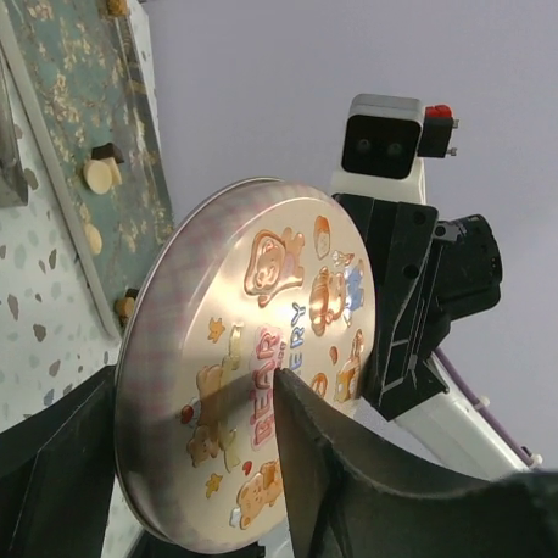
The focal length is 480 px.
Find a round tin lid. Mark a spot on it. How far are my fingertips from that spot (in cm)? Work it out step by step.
Where the fingertips would meet: at (198, 374), depth ≈ 14.8 cm
Round tin lid: at (258, 286), depth ≈ 13.8 cm
Ahead = object depth - fingertip depth = 13.8 - 14.8 = -1.0 cm
Right of the fingertips ≈ 1.8 cm
Down from the fingertips ≈ -2.7 cm
Straight-line distance = sqrt(ahead^2 + right^2 + down^2) = sqrt((-1.0)^2 + 1.8^2 + (-2.7)^2) = 3.4 cm
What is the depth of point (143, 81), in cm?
64.8
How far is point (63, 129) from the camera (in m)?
0.441
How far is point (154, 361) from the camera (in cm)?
11.8
